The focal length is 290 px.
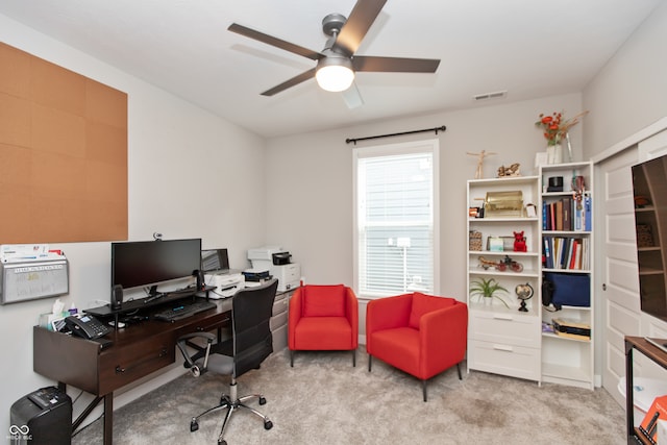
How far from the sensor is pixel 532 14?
185cm

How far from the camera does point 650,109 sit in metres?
1.90

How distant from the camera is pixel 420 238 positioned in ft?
11.6

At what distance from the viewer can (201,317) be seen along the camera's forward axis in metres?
2.30

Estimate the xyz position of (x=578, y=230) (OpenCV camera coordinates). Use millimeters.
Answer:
(2228, 76, 2668)

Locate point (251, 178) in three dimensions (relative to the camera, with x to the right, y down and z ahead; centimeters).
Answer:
(-112, -60, 404)

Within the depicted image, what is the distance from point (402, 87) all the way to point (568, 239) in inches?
83.1

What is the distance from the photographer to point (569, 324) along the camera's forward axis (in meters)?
2.73

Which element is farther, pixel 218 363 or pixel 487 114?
pixel 487 114

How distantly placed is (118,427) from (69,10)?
9.27 ft

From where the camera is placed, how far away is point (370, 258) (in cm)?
378

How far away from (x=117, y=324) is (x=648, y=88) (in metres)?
3.88

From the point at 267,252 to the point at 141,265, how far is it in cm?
156

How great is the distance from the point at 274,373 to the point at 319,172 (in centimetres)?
248

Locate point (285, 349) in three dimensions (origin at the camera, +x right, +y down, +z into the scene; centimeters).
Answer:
(-58, 153, 354)

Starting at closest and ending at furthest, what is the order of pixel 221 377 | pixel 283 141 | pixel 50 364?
pixel 50 364 < pixel 221 377 < pixel 283 141

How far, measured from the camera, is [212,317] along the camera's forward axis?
7.71 ft

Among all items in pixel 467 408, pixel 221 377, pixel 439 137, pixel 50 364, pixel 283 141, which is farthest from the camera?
pixel 283 141

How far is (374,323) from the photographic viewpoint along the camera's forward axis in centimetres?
302

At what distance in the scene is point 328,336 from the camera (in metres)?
3.09

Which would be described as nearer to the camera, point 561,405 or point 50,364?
point 50,364

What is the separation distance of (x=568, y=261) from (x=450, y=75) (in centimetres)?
203

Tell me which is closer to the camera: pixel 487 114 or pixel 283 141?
pixel 487 114
